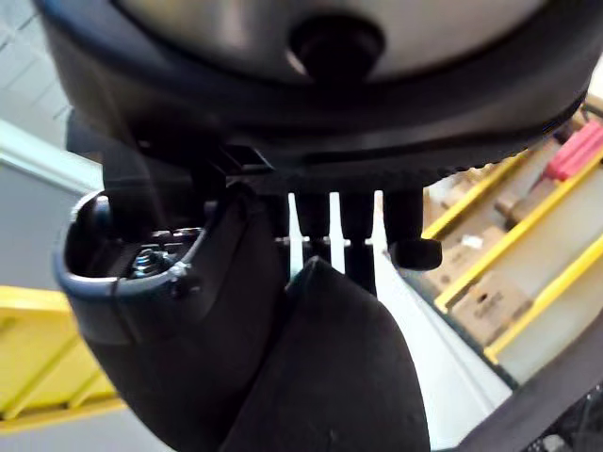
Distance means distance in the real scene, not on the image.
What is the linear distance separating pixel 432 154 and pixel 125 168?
7.1 centimetres

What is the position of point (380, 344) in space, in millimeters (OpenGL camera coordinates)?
(21, -34, -84)

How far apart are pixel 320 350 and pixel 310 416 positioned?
15 mm

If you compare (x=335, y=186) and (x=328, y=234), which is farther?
(x=328, y=234)

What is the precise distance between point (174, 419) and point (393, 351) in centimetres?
6.0

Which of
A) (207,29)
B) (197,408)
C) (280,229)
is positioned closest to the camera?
(207,29)

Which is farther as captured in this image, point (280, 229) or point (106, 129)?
point (280, 229)

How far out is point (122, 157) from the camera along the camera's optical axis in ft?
0.22

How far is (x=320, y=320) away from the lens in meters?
0.08

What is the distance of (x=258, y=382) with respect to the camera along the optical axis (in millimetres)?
71

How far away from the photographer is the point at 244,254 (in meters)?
0.07

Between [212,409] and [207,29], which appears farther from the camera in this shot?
[212,409]

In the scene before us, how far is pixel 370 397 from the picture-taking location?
71 millimetres

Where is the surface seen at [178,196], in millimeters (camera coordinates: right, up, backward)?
(-31, 8, -69)

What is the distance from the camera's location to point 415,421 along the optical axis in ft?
0.25

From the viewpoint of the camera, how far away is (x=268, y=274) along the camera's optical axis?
77 mm

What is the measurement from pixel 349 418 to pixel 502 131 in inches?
2.89

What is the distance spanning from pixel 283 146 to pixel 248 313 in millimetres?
39

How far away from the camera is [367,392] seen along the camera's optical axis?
72 millimetres

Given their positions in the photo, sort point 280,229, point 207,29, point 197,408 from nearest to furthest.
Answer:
1. point 207,29
2. point 197,408
3. point 280,229

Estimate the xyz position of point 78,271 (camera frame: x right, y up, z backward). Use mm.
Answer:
(-52, -9, -65)

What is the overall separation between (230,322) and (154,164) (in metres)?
0.04

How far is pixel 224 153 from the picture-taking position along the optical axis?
0.215 ft
